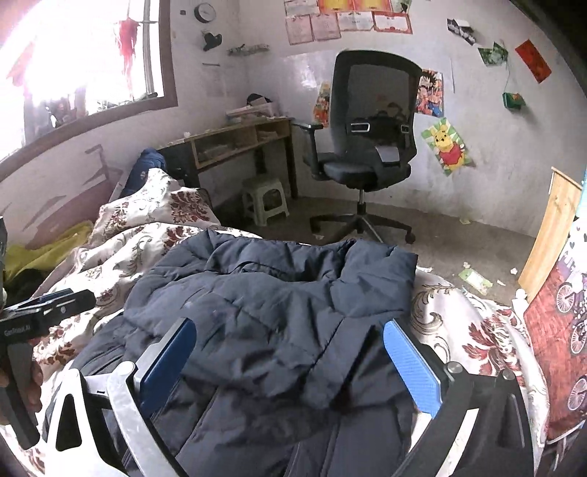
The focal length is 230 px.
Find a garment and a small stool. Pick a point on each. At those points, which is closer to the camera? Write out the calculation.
Garment: pixel (290, 385), depth ~ 20.1 cm
Small stool: pixel (255, 188), depth ~ 149.6 cm
Depths: 20.1 < 149.6
Closer: garment
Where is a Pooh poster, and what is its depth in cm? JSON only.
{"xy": [443, 138], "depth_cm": 119.3}
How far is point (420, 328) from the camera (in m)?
0.281
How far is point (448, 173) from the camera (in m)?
1.318
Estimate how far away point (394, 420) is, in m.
0.179
